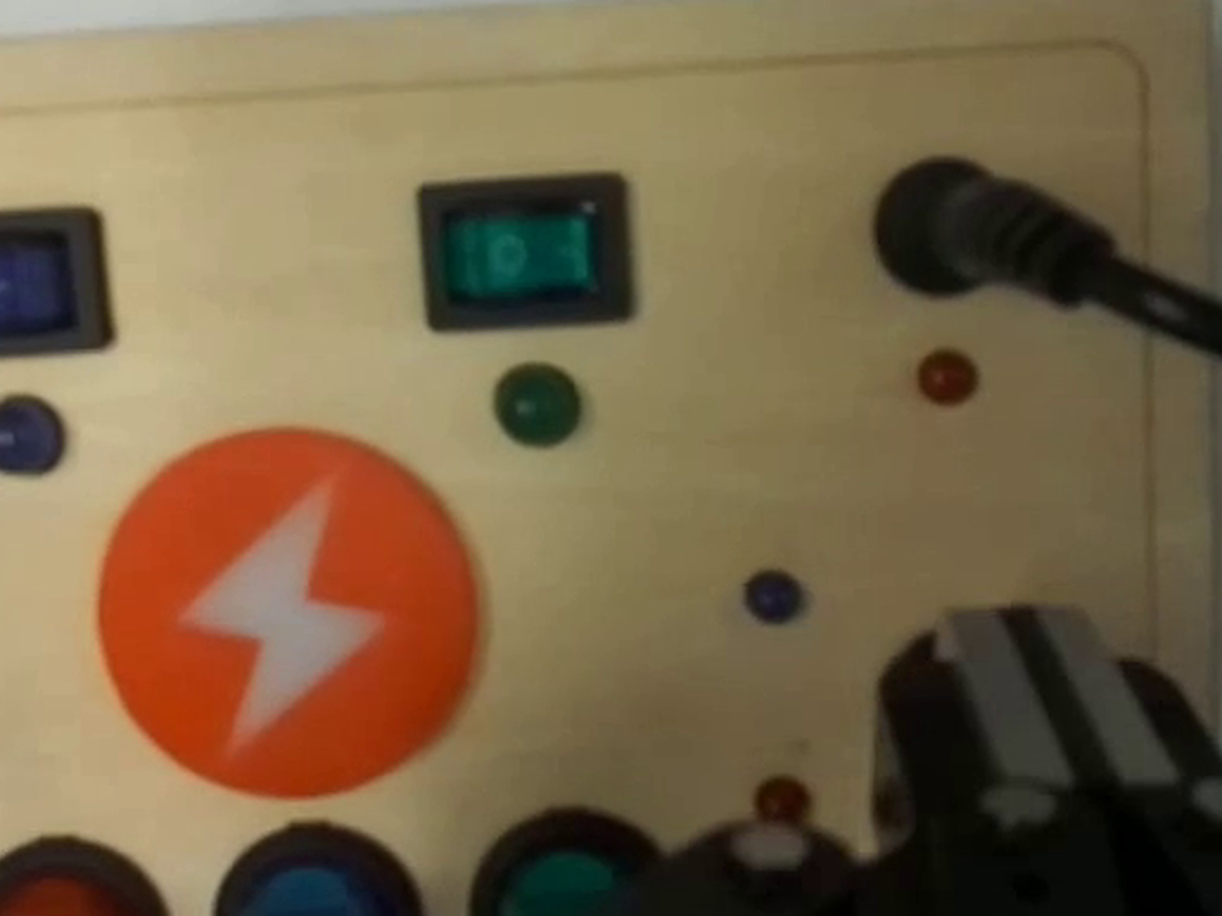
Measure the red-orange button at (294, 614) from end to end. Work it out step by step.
Real span ≈ 4.2 cm
Opposite edges: (100, 614), (478, 614)
Apparent span = 478 − 100 = 378 px
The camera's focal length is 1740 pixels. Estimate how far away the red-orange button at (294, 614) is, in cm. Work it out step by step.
Distance from the camera = focal length × real span ÷ apparent span = 1740 × 4.2 ÷ 378 = 19.3 cm
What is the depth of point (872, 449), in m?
0.19
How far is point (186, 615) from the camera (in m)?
0.19
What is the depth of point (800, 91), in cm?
17.7
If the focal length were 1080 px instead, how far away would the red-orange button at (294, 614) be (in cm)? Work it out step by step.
Distance from the camera = focal length × real span ÷ apparent span = 1080 × 4.2 ÷ 378 = 12.0 cm
